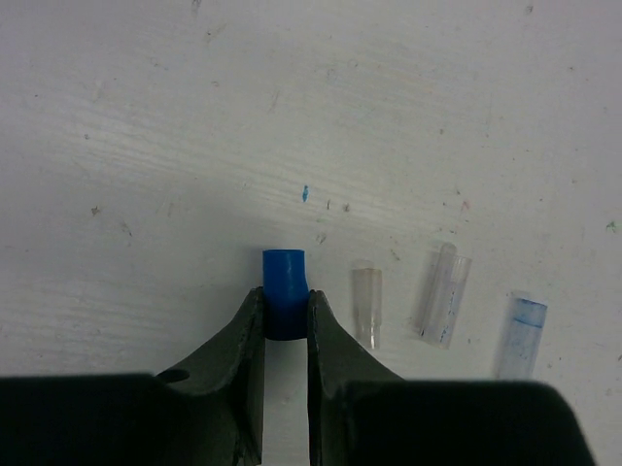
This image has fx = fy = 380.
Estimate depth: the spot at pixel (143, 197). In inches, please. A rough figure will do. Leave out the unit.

5

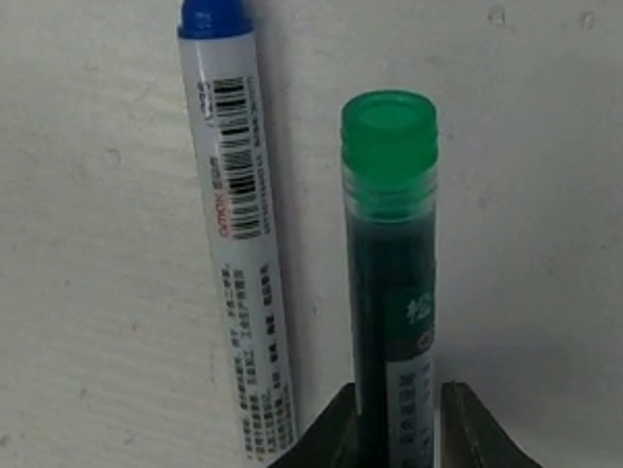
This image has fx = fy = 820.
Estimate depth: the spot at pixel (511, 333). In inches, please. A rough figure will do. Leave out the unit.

6

